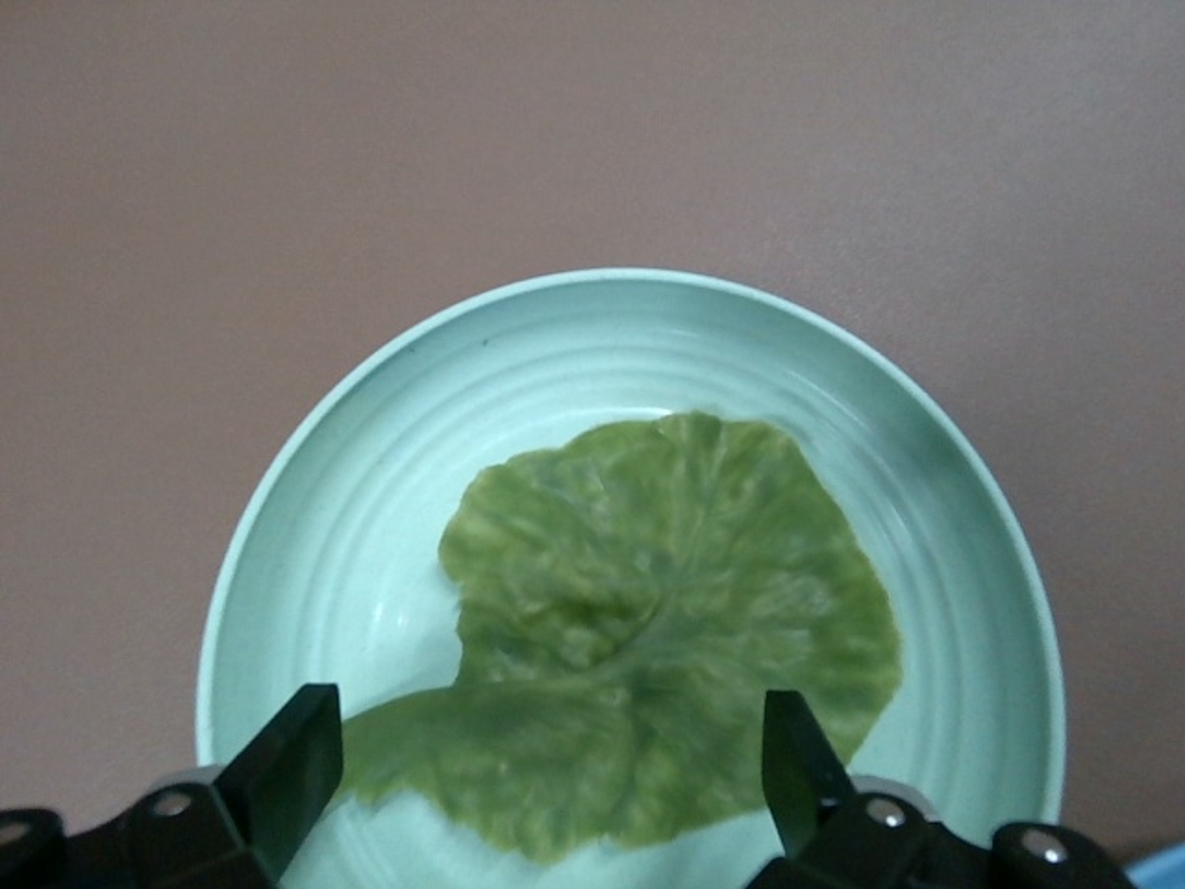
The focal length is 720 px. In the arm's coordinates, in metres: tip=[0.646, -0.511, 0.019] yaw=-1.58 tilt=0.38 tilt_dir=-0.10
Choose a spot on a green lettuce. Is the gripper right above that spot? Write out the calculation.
Green lettuce: pixel (669, 632)
Where the gripper would land: (553, 722)
Gap right in the image: about 0.029 m
Gap up in the image: about 0.021 m
Image right, in the arm's axes = (cos(yaw), sin(yaw)) = (cos(-1.58), sin(-1.58)) = (-0.009, -1.000)
Image up, in the arm's axes = (-sin(yaw), cos(yaw)) = (1.000, -0.009)
Move = gap right * image right + gap up * image up = 0.029 * (-0.009, -1.000) + 0.021 * (1.000, -0.009) = (0.021, -0.029) m
Target = tip + move = (0.646, -0.511) + (0.021, -0.029) = (0.667, -0.540) m
Length of the move = sqrt(0.021^2 + (-0.029)^2) = 0.036 m
Lined up (within 0.02 m)? 0.036 >= 0.02, so no
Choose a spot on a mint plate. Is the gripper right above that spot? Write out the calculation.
Mint plate: pixel (371, 465)
Where the gripper would land: (553, 722)
Gap right in the image: about -0.047 m
Gap up in the image: about 0.064 m
Image right, in the arm's axes = (cos(yaw), sin(yaw)) = (cos(-1.58), sin(-1.58)) = (-0.009, -1.000)
Image up, in the arm's axes = (-sin(yaw), cos(yaw)) = (1.000, -0.009)
Move = gap right * image right + gap up * image up = -0.047 * (-0.009, -1.000) + 0.064 * (1.000, -0.009) = (0.064, 0.046) m
Target = tip + move = (0.646, -0.511) + (0.064, 0.046) = (0.710, -0.465) m
Length of the move = sqrt(0.064^2 + 0.046^2) = 0.079 m
Lined up (within 0.02 m)? 0.079 >= 0.02, so no
